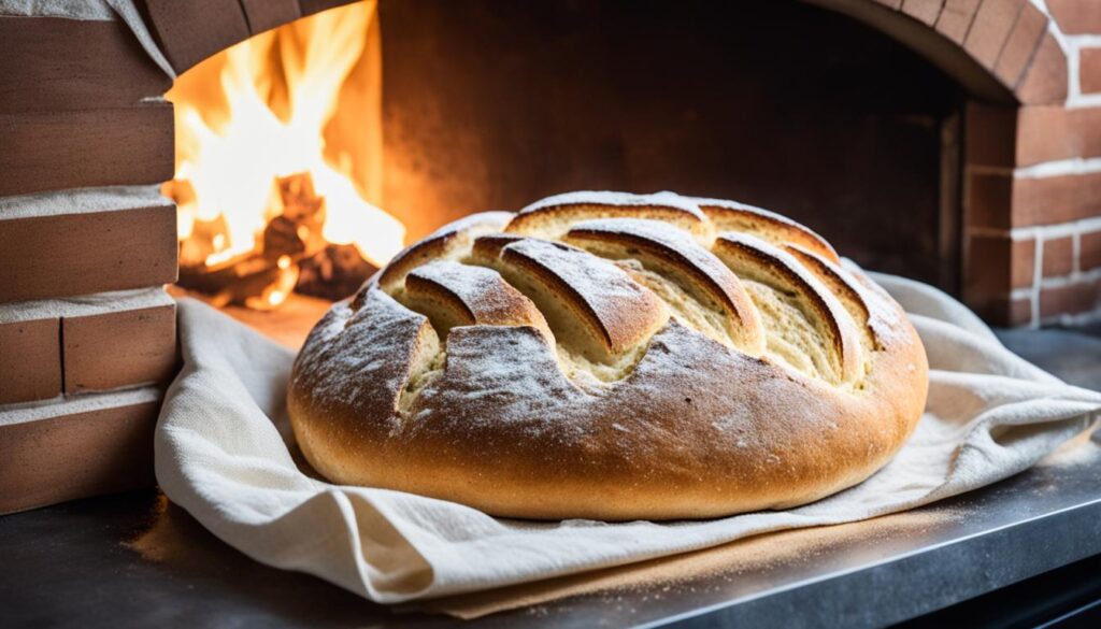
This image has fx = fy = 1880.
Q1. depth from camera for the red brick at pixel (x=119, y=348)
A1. 983mm.

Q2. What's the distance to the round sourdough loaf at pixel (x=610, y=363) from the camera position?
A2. 940mm.

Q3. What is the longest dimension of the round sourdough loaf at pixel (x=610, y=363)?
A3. 318mm.

